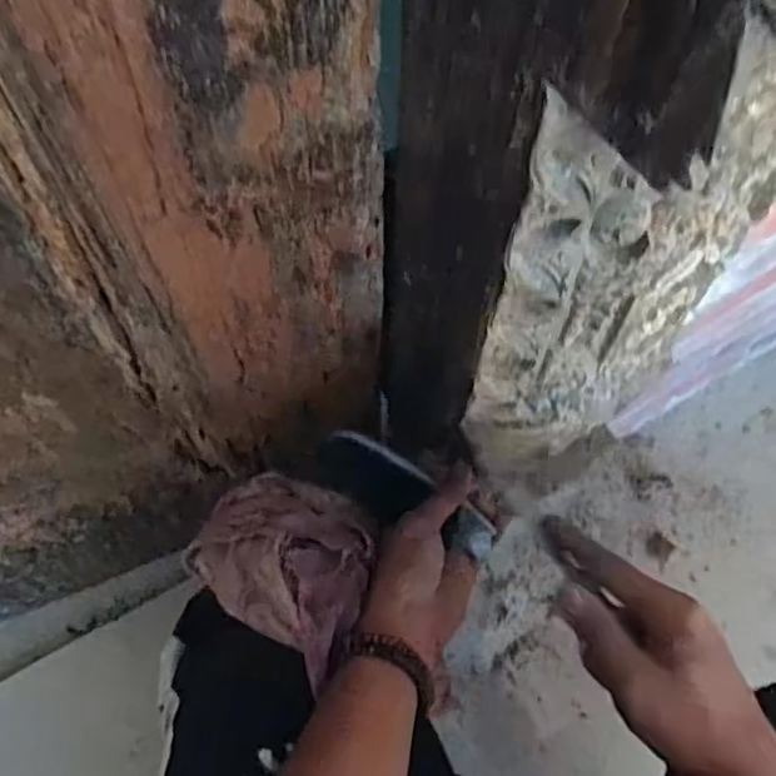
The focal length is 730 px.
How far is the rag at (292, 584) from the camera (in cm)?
51.2
